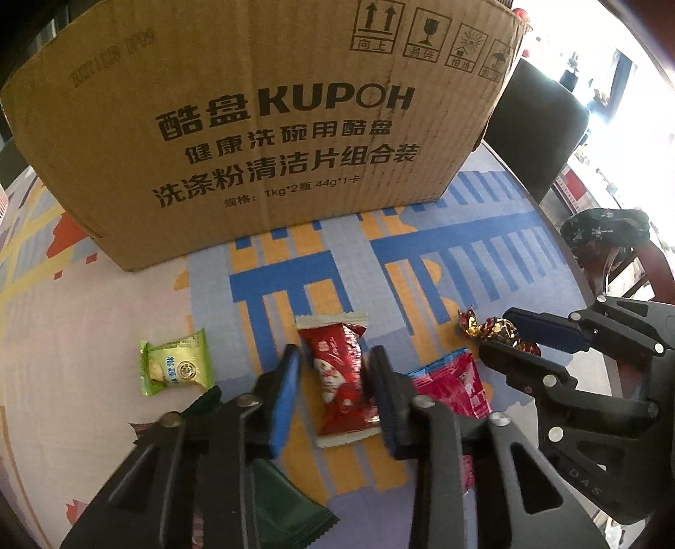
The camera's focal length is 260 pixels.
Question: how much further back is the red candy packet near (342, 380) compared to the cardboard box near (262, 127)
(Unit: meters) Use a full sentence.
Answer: The difference in camera distance, the red candy packet near (342, 380) minus the cardboard box near (262, 127), is 0.024 m.

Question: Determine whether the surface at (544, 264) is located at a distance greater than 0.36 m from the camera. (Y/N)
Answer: N

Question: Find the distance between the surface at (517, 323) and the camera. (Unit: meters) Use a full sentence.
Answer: From the viewpoint of this photo, the surface at (517, 323) is 0.126 m away.

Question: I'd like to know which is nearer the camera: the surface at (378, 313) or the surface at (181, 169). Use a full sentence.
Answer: Of the surface at (181, 169) and the surface at (378, 313), the one nearer the lens is the surface at (181, 169).

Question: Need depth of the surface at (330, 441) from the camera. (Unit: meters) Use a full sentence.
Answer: Relative to the camera, the surface at (330, 441) sits at a depth of 0.108 m.

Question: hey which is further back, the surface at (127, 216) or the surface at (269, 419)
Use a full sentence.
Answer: Between the surface at (127, 216) and the surface at (269, 419), the greater distance from the camera belongs to the surface at (127, 216).

